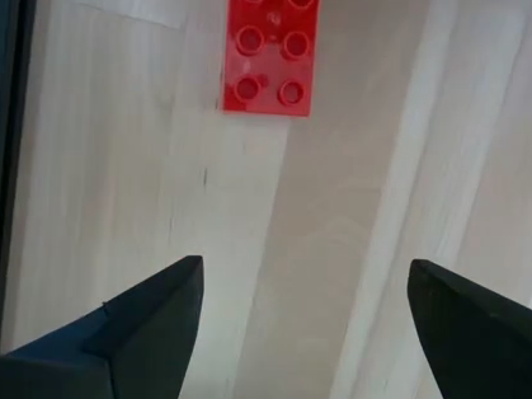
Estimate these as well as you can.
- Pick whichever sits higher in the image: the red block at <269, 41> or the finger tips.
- The red block at <269, 41> is higher in the image.
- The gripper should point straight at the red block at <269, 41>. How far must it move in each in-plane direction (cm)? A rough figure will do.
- Getting the TCP in line with the red block at <269, 41> takes 1 centimetre to the left and 6 centimetres up.
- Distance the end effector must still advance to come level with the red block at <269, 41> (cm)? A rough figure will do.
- Along the gripper's pointing direction, the red block at <269, 41> lies ahead of the fingertips by 6 centimetres.
